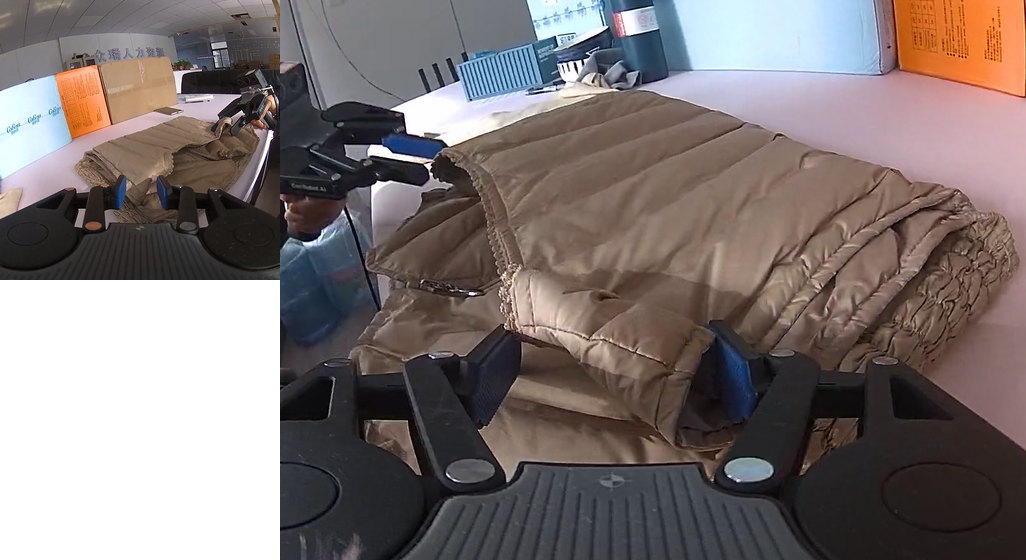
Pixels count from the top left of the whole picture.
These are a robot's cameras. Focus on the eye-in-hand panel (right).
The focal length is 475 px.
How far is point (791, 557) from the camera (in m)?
0.040
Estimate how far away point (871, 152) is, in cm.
32.2
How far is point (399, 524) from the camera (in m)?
0.044
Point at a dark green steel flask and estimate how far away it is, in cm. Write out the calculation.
Location: (634, 10)
Edge pixels: (610, 20), (655, 10)
Span in the image = sqrt((655 - 610)**2 + (20 - 10)**2) = 46 px
Physical span ~ 7.1 cm
Distance = focal length * physical span / span in the image = 475 * 7.1 / 46 = 73.3 cm
